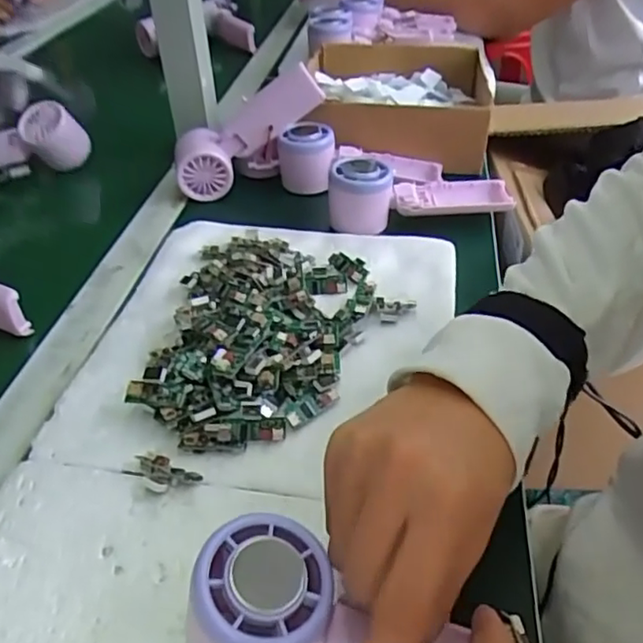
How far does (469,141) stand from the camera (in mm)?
656

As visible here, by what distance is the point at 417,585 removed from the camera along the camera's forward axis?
0.23 metres

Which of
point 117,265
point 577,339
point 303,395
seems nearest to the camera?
point 577,339

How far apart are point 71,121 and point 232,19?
0.42 m

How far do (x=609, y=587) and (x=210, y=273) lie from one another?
0.33 metres

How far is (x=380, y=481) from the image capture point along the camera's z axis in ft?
0.79

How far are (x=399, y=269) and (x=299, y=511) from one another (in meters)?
0.23

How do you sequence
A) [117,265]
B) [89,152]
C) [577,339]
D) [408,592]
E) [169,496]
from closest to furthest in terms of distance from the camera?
[408,592] < [577,339] < [169,496] < [117,265] < [89,152]

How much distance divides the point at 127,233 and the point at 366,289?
0.785 ft

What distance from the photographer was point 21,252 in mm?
724

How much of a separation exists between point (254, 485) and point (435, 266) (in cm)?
24.0

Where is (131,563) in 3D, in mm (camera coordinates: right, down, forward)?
(-96, 122, 312)

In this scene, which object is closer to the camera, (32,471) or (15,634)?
(15,634)

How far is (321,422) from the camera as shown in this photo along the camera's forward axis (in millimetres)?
376

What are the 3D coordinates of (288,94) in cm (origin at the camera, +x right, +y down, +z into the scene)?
(-3.1, -21.2, 57.7)

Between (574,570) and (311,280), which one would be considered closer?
(574,570)

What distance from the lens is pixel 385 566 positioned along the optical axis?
0.23 meters

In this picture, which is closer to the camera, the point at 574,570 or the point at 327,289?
the point at 574,570

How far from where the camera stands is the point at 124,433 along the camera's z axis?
0.38 meters

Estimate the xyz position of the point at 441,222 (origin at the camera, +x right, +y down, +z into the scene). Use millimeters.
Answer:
(110, -91, 566)

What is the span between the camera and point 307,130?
2.030 feet

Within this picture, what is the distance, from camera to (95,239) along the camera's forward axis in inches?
27.60

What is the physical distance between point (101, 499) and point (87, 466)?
0.03m
